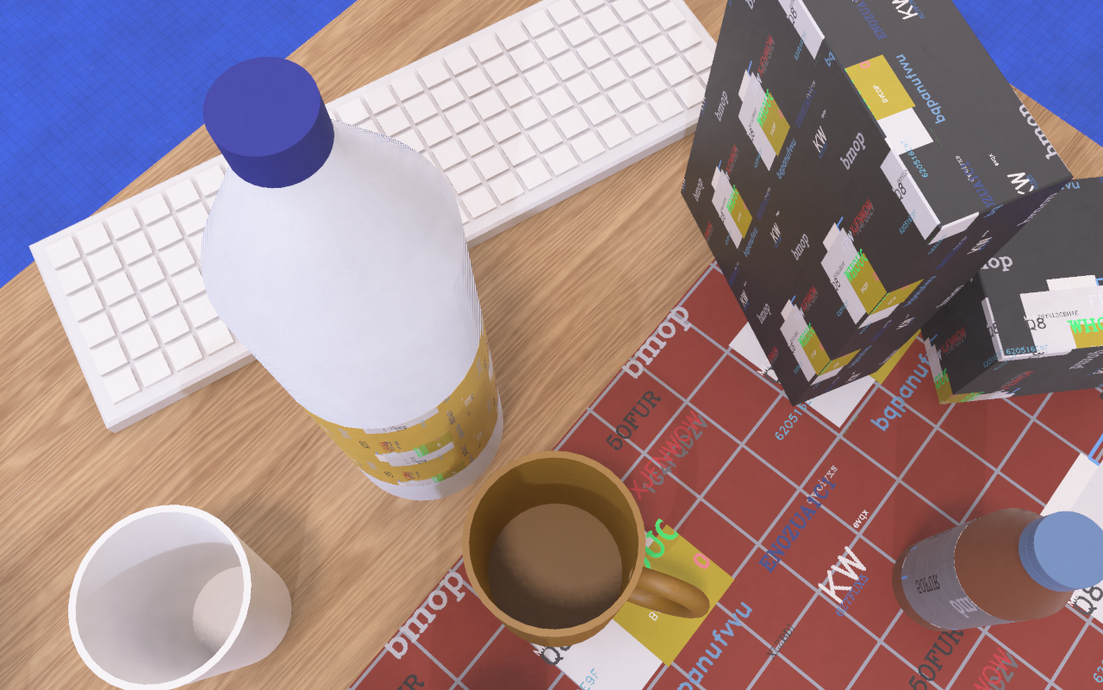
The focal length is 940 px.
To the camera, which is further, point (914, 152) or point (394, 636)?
point (394, 636)

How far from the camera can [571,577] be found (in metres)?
0.50

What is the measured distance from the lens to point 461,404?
398mm

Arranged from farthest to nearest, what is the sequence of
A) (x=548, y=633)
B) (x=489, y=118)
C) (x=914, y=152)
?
(x=489, y=118) → (x=548, y=633) → (x=914, y=152)

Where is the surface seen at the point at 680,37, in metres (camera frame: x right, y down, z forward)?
(0.083, -0.197, 0.600)

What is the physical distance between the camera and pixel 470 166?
22.40 inches

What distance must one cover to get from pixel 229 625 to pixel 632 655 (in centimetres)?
21.2

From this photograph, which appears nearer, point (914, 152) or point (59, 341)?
point (914, 152)

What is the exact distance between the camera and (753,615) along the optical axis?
494 millimetres

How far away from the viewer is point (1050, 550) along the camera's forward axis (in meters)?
0.37

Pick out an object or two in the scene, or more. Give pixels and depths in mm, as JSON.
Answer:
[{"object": "mug", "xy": [563, 551], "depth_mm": 502}, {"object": "bottle", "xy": [350, 281], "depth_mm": 279}]

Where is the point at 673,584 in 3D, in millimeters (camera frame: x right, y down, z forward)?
(53, 103, 403)

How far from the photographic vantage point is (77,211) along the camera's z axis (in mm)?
1435

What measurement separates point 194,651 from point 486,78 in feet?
1.22

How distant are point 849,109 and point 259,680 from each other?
396mm

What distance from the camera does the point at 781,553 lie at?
50.5cm

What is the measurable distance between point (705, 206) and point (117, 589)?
36.6cm

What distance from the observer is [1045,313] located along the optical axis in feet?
1.52
